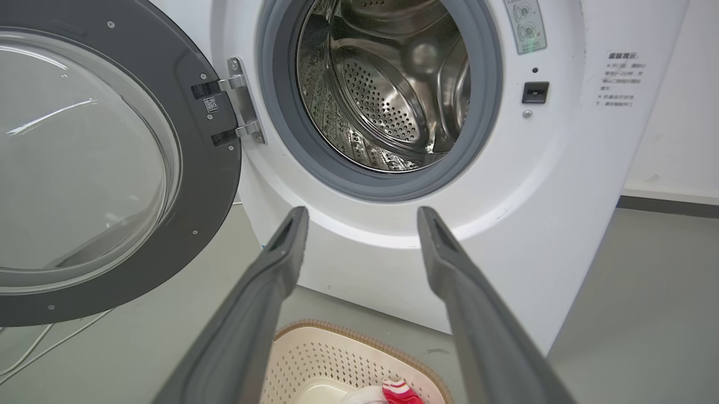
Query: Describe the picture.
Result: A gripper with two grey fingers faces a white washing machine whose round door is open, with a perforated basket of laundry on the floor below.
Query: distance camera the steel drum at (387, 94)
Give it in mm. Leave out the unit.
Result: 735
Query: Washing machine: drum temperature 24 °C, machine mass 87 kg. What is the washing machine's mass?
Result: The washing machine's mass is 87 kg.
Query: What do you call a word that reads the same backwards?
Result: A palindrome
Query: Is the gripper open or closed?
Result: The gripper is open.
Query: am i right that point (453, 303) is further from camera than the point at (618, 78)
Answer yes or no.
Result: No
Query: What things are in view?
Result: A white front-loading washing machine with its door open, a beige basket holding some white and red fabric, a grey floor and two gripper fingers are in view.
